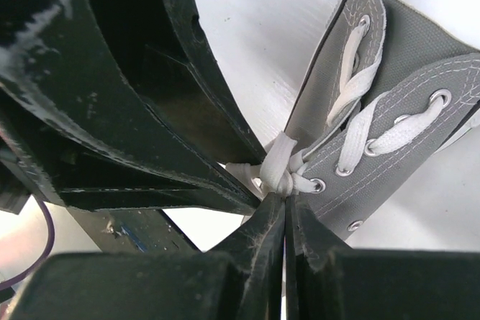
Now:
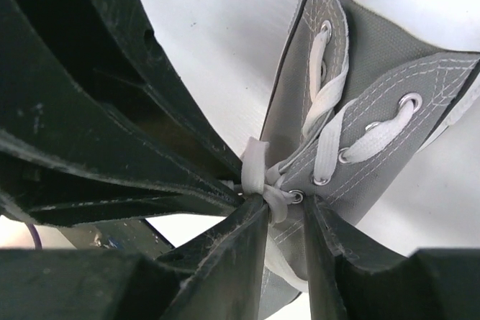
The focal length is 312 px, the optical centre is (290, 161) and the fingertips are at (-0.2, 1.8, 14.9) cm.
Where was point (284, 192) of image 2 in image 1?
[305, 179]
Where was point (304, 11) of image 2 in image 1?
[344, 7]
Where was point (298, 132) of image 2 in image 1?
[322, 122]
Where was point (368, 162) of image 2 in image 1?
[393, 154]
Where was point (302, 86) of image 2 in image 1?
[333, 78]
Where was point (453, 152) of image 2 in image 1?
[473, 151]
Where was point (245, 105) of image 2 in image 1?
[270, 98]
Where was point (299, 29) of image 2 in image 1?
[337, 24]
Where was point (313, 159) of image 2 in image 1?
[339, 148]
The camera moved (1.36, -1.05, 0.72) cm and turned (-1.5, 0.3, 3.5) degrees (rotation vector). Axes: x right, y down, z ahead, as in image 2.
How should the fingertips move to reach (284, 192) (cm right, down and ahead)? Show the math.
Match in image 1: (305, 179)
Lens distortion: small
Without the rotation = (305, 179) rotated by (1.5, -0.3, -3.5) degrees = (304, 170)
Disparity in y = 170 − 192 = -22 px
Pixels from centre = 170 − 161 = 9 px
Depth = (focal length × move down − pixels from centre × move ahead) ÷ disparity = (312 × (-1.05) − 9 × 0.72) ÷ (-22) = (-327.6 − 6.48) ÷ (-22) = -334.08 ÷ (-22) = 15.2 cm
Right of the camera = (x − centre x) × depth ÷ focal length = (284 − 290) × 15.2 ÷ 312 = -0.3 cm
Down from the camera = (y − centre y) × depth ÷ focal length = (192 − 161) × 15.2 ÷ 312 = 1.5 cm
Offset = (right, down, depth) − fingertips = (-0.3, 1.5, 15.2) − (-0.2, 1.8, 14.9) = (-0.1, -0.3, 0.3) cm
Is that point where the fingertips would close? yes
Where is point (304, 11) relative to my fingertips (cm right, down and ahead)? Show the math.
Match in image 1: (344, 7)
Lens distortion: small
Without the rotation = (344, 7) rotated by (1.5, -0.3, -3.5) degrees = (333, -6)
Disparity in x = 333 − 304 = 29 px
Pixels from centre = 333 − 290 = 43 px
Depth = (focal length × move right − pixels from centre × move ahead) ÷ disparity = (312 × 1.36 − 43 × 0.72) ÷ 29 = (424.32 − 30.96) ÷ 29 = 393.36 ÷ 29 = 13.6 cm
Right of the camera = (x − centre x) × depth ÷ focal length = (304 − 290) × 13.6 ÷ 312 = 0.6 cm
Down from the camera = (y − centre y) × depth ÷ focal length = (11 − 161) × 13.6 ÷ 312 = -6.5 cm
Offset = (right, down, depth) − fingertips = (0.6, -6.5, 13.6) − (-0.2, 1.8, 14.9) = (0.8, -8.3, -1.3) cm
Is that point where the fingertips would close? no
